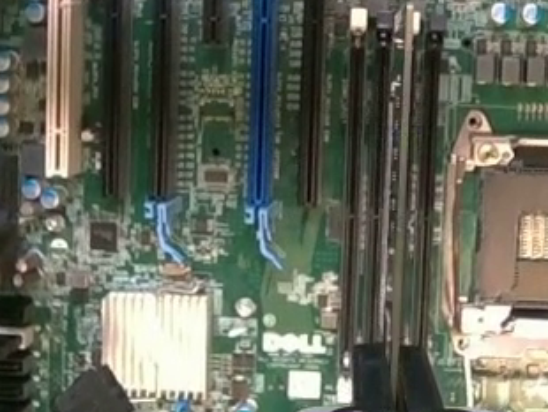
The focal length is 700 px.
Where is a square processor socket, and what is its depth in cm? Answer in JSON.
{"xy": [538, 244], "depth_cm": 29.1}
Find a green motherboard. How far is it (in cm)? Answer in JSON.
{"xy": [361, 20], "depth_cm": 27.1}
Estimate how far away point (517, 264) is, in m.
0.291
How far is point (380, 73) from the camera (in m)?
0.288
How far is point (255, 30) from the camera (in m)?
0.283
